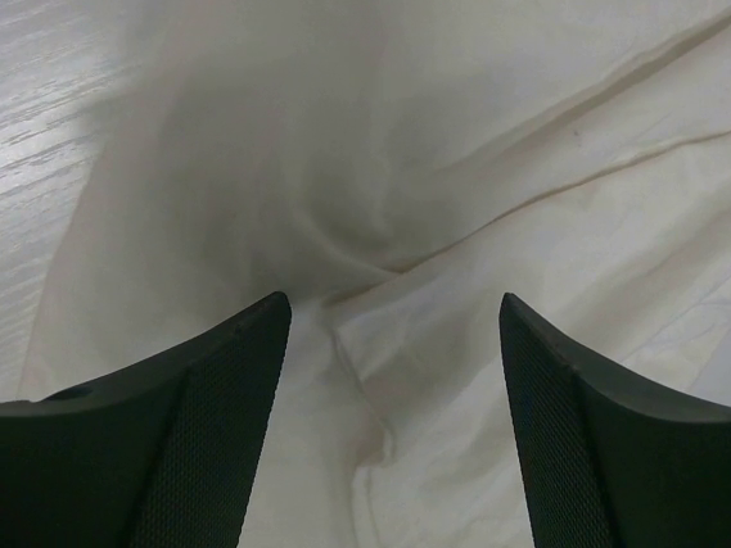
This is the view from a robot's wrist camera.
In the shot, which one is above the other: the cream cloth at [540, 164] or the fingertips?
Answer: The cream cloth at [540, 164]
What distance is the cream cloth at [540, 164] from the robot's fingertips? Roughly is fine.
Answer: Around 9 cm
